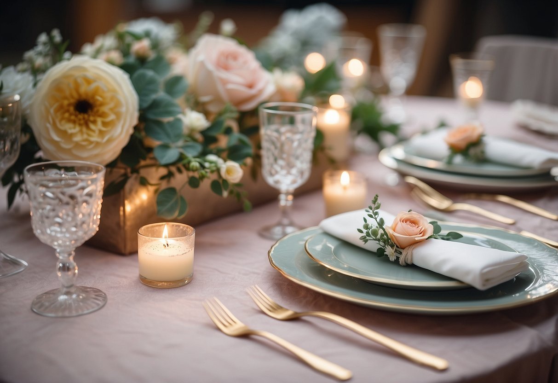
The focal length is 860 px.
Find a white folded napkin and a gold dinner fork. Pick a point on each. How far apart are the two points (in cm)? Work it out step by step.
White folded napkin: pixel (439, 253), depth ≈ 84.2 cm
Gold dinner fork: pixel (345, 323), depth ≈ 78.3 cm
Gap in the image plane ≈ 11.3 cm
Depth gap = 84.2 - 78.3 = 5.9 cm
Straight-line distance = √(gap in the image plane² + depth gap²) = √(11.3² + 5.9²) = 12.7 cm
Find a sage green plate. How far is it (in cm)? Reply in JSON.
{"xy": [382, 266], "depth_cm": 86.9}
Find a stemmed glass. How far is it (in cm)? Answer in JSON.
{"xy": [66, 228], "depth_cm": 80.3}
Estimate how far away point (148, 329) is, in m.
0.796
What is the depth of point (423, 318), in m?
0.819
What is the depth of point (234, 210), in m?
1.137
